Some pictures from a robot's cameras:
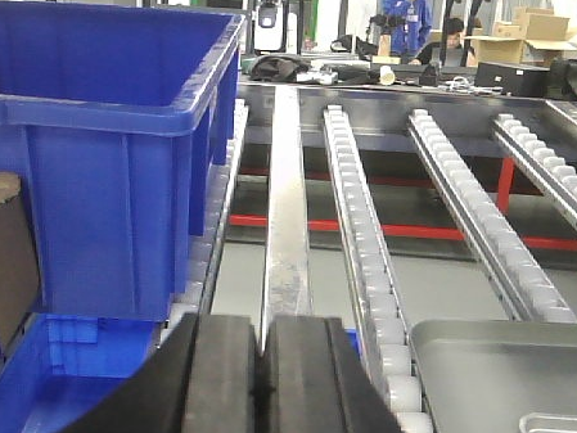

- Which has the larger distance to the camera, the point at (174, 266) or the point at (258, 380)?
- The point at (174, 266)
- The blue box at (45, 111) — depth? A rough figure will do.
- About 0.39 m
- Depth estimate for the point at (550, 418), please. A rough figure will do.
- About 0.42 m
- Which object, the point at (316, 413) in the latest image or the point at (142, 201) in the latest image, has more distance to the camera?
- The point at (142, 201) in the latest image
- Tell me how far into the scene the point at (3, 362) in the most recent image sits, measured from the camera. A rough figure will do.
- About 0.43 m
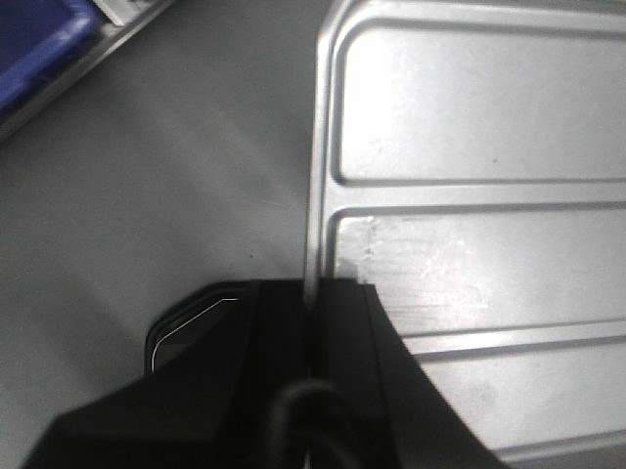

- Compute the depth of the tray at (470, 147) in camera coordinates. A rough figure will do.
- About 0.13 m
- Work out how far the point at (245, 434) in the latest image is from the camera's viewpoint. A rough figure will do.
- About 0.07 m
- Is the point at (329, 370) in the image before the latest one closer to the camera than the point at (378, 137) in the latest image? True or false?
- True
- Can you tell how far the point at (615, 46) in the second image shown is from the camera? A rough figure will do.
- About 0.14 m
